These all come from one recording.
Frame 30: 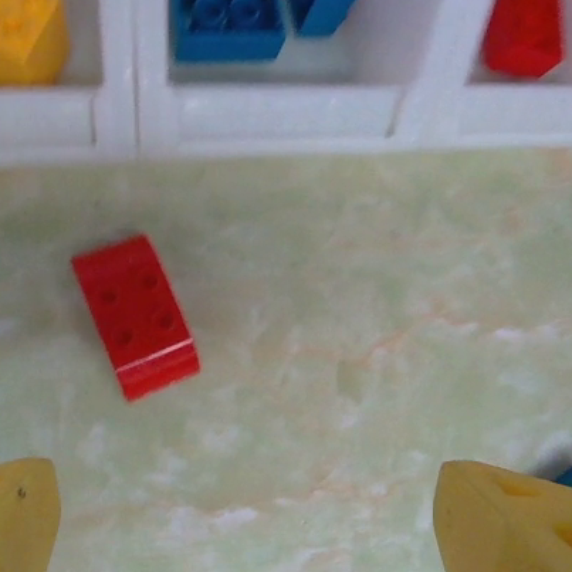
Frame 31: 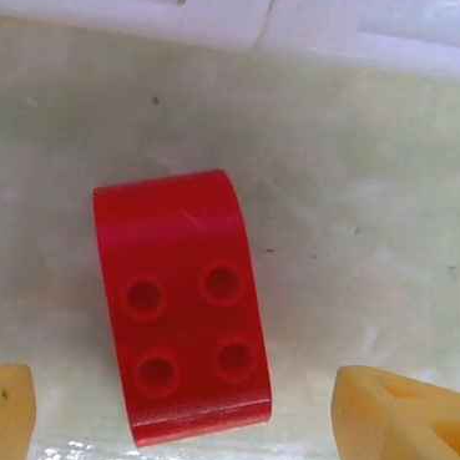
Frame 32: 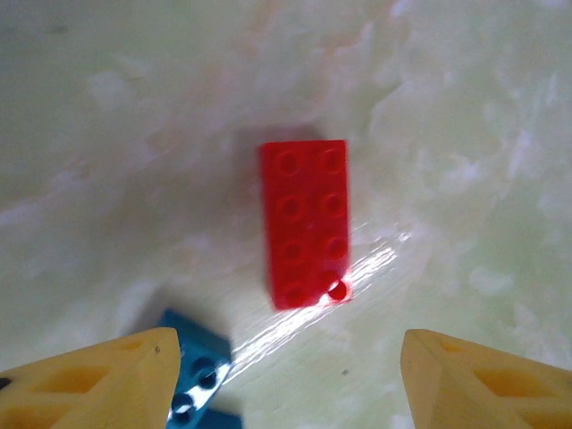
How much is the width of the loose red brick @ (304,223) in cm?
3.2 centimeters.

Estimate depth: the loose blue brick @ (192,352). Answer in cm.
13.0 centimeters.

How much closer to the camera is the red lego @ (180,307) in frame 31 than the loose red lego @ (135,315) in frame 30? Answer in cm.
10.8 centimeters.

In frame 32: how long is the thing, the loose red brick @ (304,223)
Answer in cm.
6.2 centimeters.

